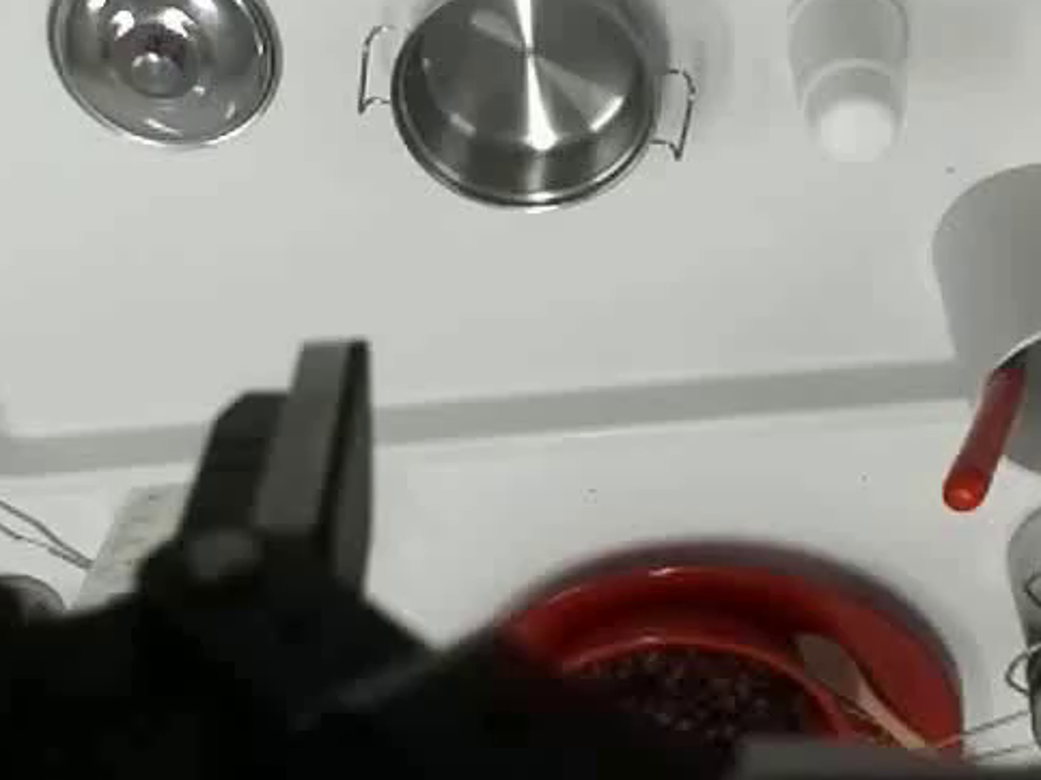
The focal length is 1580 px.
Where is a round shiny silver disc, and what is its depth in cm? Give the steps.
Position in the image: (162, 22)
Edges: (50, 43), (276, 43)
Size in the image = 276 - 50 = 226 px
Physical size ≈ 9.1 cm
Depth = focal length × physical size / size in the image = 1580 × 9.1 / 226 = 63.6 cm
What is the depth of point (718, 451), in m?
0.73
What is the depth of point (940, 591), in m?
0.78
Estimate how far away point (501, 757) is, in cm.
9.0
